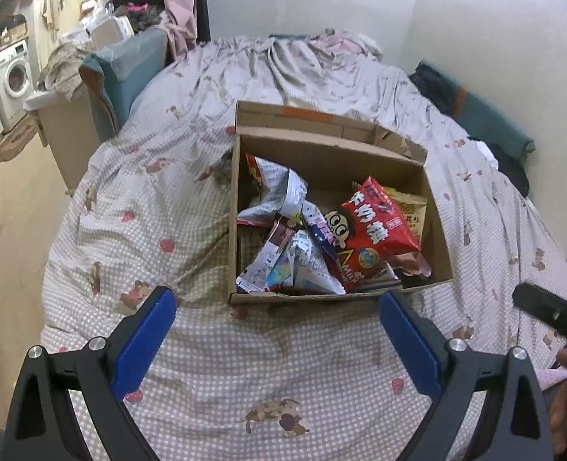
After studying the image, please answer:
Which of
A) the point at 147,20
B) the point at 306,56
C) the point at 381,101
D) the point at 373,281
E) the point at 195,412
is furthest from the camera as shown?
the point at 306,56

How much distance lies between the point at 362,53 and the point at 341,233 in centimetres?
147.7

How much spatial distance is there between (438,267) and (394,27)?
1804 millimetres

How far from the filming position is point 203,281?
30.0 cm

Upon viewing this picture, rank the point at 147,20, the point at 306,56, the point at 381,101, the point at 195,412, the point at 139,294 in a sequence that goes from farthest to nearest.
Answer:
the point at 306,56 > the point at 381,101 > the point at 147,20 > the point at 139,294 > the point at 195,412

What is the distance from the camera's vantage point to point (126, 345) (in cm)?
6.5

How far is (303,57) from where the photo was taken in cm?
97.3

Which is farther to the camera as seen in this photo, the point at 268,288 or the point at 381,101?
the point at 381,101

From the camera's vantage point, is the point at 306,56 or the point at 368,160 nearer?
the point at 368,160

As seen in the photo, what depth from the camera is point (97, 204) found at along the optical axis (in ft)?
1.138

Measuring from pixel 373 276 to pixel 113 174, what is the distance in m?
0.452

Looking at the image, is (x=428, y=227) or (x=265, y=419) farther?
(x=428, y=227)

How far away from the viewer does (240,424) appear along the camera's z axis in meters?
0.200

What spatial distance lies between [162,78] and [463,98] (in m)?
1.352

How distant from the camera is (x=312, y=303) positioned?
0.300 metres

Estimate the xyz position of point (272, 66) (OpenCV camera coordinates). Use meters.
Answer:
(-0.045, -0.697, 0.924)

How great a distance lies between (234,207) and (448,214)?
0.445 meters

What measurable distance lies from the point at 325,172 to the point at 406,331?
0.296 m

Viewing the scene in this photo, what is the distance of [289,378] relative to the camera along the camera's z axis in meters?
0.240

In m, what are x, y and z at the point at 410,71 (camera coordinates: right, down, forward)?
(0.891, -1.083, 1.346)

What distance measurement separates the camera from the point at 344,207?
0.902ft

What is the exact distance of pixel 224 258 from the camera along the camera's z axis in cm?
32.3

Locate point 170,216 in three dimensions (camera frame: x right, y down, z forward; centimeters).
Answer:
(-16.3, -2.0, 34.3)
